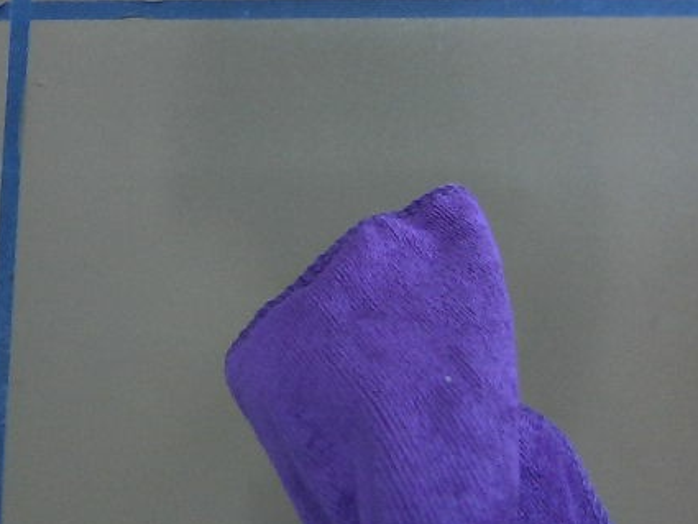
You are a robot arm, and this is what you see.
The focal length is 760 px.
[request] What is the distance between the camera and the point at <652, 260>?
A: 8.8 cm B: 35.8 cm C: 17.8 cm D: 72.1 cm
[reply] B
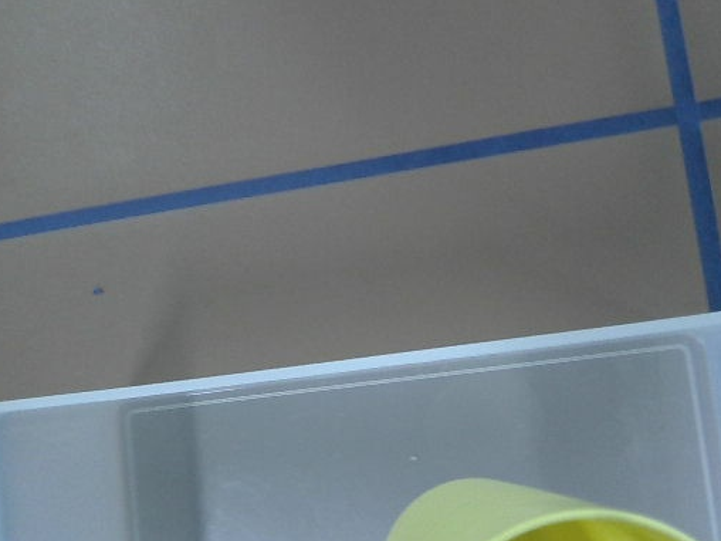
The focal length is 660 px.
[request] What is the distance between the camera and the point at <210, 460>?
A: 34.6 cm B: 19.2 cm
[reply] A
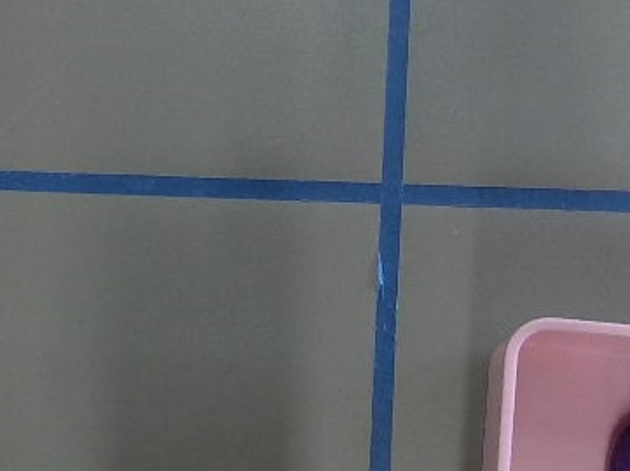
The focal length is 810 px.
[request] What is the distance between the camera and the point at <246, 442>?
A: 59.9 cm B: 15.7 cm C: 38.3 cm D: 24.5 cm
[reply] C
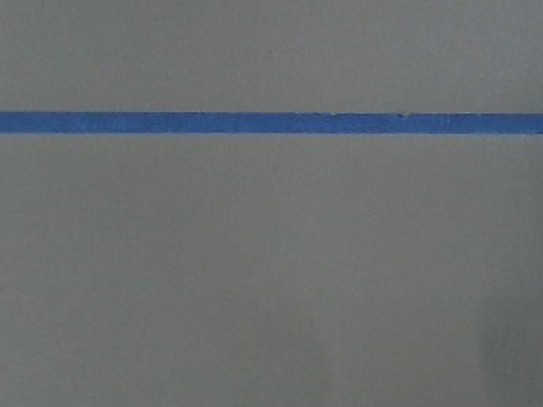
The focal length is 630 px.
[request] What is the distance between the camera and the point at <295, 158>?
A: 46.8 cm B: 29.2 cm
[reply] B
